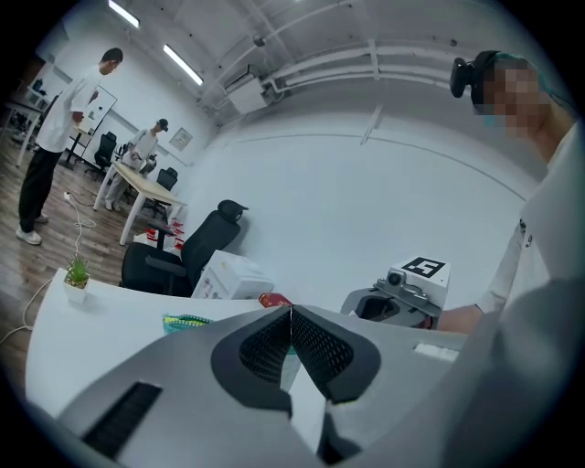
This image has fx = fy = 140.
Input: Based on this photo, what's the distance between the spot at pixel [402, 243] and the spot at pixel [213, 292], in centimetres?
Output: 105.0 centimetres
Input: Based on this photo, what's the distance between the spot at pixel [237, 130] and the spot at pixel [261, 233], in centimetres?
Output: 285.0 centimetres
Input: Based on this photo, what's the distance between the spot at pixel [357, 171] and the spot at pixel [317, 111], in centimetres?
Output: 124.3 centimetres
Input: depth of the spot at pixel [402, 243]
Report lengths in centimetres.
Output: 61.5 centimetres
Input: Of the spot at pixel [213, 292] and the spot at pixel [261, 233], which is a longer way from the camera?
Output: the spot at pixel [261, 233]
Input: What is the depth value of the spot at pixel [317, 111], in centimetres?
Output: 139.7 centimetres
